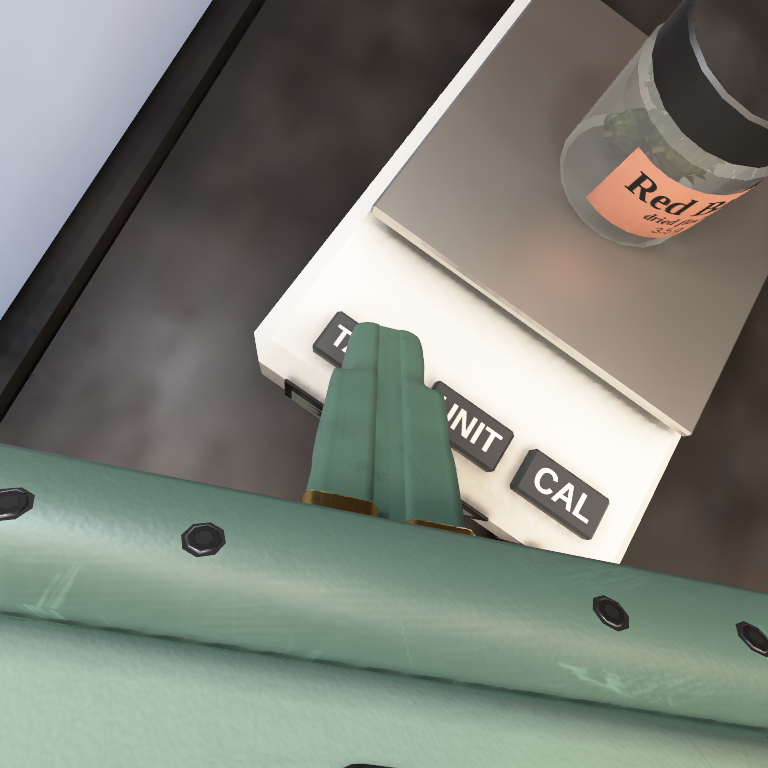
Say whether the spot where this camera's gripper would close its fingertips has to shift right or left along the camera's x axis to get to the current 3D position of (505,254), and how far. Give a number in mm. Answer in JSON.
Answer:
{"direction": "right", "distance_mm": 47}

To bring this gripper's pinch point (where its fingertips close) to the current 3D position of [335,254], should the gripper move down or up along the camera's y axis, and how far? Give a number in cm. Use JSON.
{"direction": "up", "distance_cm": 4.1}

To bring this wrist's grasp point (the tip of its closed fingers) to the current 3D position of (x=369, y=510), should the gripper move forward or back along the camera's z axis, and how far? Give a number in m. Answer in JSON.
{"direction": "back", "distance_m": 0.072}

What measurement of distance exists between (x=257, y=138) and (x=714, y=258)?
21.4 centimetres

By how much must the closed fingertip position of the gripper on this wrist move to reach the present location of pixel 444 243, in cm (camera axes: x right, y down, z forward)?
(2.4, -4.4, 3.8)

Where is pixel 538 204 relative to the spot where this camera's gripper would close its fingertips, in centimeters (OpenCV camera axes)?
(6.2, -6.2, 4.9)

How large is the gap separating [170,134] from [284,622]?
25.6 centimetres

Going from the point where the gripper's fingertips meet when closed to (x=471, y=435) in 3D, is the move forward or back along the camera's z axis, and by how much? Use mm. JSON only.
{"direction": "forward", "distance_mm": 35}

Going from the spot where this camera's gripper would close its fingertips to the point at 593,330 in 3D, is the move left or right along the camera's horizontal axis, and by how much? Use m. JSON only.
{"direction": "right", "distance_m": 0.081}

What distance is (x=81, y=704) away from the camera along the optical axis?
41 mm

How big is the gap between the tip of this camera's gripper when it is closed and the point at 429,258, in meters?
0.069

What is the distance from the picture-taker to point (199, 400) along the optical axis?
222 millimetres

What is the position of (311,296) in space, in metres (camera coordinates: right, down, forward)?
(-0.027, -0.033, 0.192)

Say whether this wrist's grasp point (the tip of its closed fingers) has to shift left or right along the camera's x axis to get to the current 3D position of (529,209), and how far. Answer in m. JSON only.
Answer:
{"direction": "right", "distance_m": 0.058}

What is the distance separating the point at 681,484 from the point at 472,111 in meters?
0.203

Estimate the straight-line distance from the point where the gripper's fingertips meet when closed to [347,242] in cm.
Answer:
6.7

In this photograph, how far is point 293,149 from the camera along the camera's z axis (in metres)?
0.252

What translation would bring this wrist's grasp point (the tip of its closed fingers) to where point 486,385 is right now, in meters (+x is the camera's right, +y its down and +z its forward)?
(0.041, 0.009, 0.046)

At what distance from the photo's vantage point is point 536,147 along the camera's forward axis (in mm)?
206

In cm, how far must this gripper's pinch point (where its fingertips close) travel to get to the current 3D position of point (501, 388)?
6.7
